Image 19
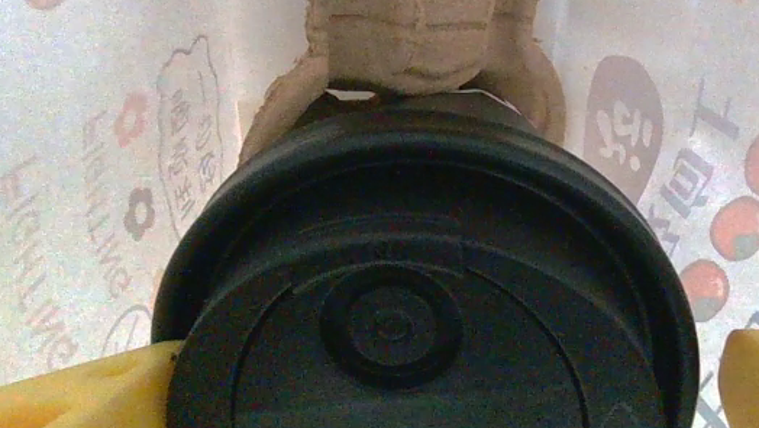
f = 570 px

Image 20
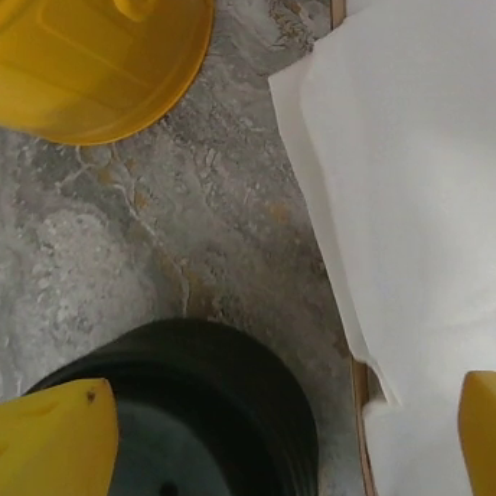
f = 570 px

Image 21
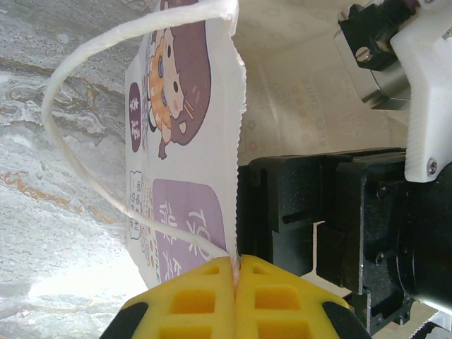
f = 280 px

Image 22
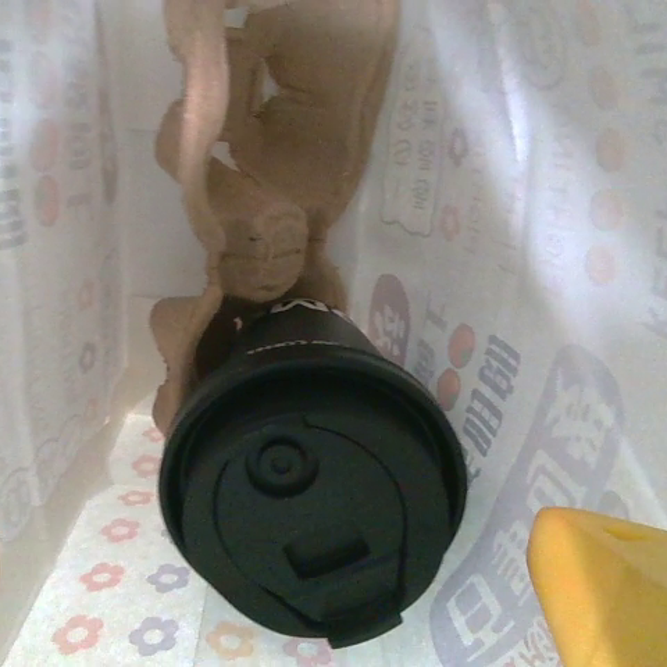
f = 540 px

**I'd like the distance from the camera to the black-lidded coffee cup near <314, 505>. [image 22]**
approx. 5.3 inches

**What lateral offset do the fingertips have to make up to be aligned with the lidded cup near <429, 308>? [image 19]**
left by 0.2 inches

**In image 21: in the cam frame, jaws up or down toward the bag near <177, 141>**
up

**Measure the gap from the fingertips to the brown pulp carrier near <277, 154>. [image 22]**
approx. 6.7 inches

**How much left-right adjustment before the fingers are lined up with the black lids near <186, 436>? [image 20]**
left by 0.9 inches

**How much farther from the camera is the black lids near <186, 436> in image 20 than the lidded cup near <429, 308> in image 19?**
2.1 inches

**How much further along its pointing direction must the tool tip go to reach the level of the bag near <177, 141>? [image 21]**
approx. 2.0 inches

